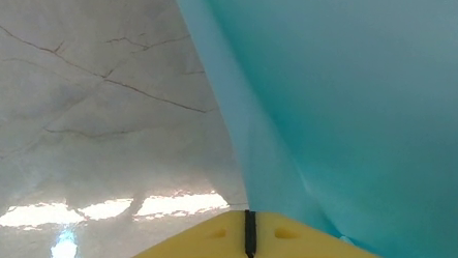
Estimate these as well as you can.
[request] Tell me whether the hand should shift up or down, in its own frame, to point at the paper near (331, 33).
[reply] Up.
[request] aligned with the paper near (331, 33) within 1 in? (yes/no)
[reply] No.
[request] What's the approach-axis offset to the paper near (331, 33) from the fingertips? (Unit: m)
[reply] Around 0.037 m.
